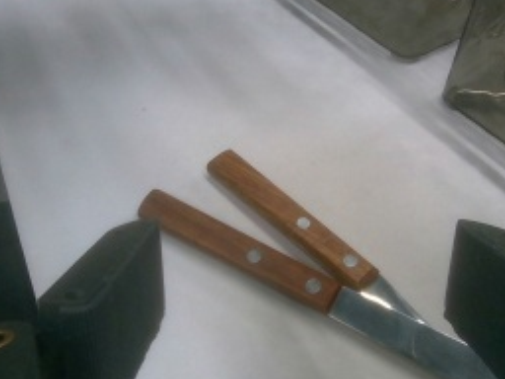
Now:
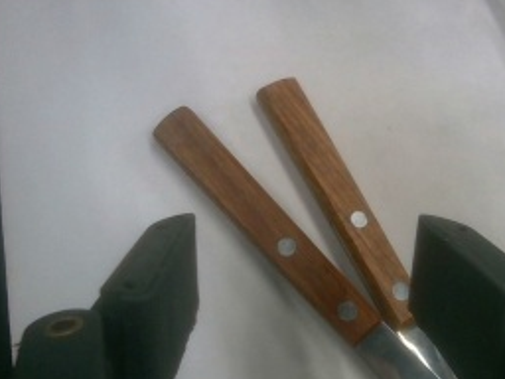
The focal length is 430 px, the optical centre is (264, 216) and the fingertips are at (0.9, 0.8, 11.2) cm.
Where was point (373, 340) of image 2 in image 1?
[341, 303]
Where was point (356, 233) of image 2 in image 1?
[304, 232]
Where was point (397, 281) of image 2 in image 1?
[346, 254]
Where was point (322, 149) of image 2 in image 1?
[263, 186]
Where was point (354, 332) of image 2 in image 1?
[322, 300]
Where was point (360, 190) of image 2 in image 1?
[298, 204]
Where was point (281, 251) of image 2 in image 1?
[251, 260]
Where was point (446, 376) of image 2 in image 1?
[411, 312]
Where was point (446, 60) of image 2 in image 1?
[341, 107]
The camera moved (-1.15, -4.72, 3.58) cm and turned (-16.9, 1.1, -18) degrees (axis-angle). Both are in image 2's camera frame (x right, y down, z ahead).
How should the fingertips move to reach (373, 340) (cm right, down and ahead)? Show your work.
Match in image 1: (341, 303)
Lens distortion: small
Without the rotation = (341, 303) rotated by (16.9, -1.1, 18) degrees = (321, 195)
Disparity in y = 195 - 340 = -145 px
Pixels from centre = 195 - 216 = -21 px
Depth = (focal length * move down - pixels from centre * move ahead) / disparity = (430 * (-4.72) - (-21) * 3.58) / (-145) = (-2029.6 - (-75.18)) / (-145) = -1954.42 / (-145) = 13.5 cm
Right of the camera = (x - centre x) * depth / focal length = (373 - 264) * 13.5 / 430 = 3.4 cm
Down from the camera = (y - centre y) * depth / focal length = (340 - 216) * 13.5 / 430 = 3.9 cm
Offset = (right, down, depth) - fingertips = (3.4, 3.9, 13.5) - (0.9, 0.8, 11.2) = (2.5, 3.1, 2.3) cm
Between the fingers? no
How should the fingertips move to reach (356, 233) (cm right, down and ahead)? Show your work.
Match in image 1: (304, 232)
Lens distortion: small
Without the rotation = (304, 232) rotated by (16.9, -1.1, 18) degrees = (310, 116)
Disparity in y = 116 - 233 = -117 px
Pixels from centre = 116 - 216 = -100 px
Depth = (focal length * move down - pixels from centre * move ahead) / disparity = (430 * (-4.72) - (-100) * 3.58) / (-117) = (-2029.6 - (-358)) / (-117) = -1671.6 / (-117) = 14.3 cm
Right of the camera = (x - centre x) * depth / focal length = (356 - 264) * 14.3 / 430 = 3.1 cm
Down from the camera = (y - centre y) * depth / focal length = (233 - 216) * 14.3 / 430 = 0.6 cm
Offset = (right, down, depth) - fingertips = (3.1, 0.6, 14.3) - (0.9, 0.8, 11.2) = (2.2, -0.2, 3.1) cm
Between the fingers? no
